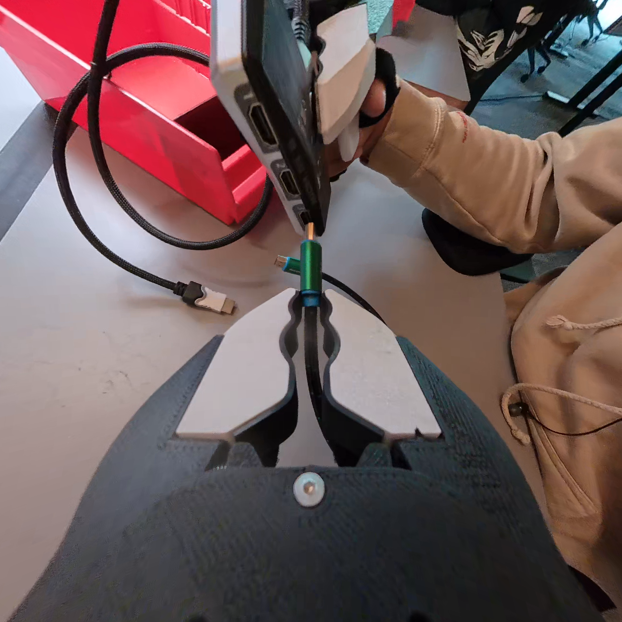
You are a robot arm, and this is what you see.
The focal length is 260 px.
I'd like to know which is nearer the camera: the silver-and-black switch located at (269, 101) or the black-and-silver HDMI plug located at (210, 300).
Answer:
The silver-and-black switch.
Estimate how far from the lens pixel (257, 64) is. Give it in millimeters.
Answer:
71 mm.
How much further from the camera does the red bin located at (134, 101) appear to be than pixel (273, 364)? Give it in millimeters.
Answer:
123 mm.
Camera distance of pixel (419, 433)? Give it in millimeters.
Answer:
64 mm.
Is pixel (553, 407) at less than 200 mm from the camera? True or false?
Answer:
False.
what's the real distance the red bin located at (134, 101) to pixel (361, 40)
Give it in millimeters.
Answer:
187 mm.
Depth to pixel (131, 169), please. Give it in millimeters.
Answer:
299 mm.
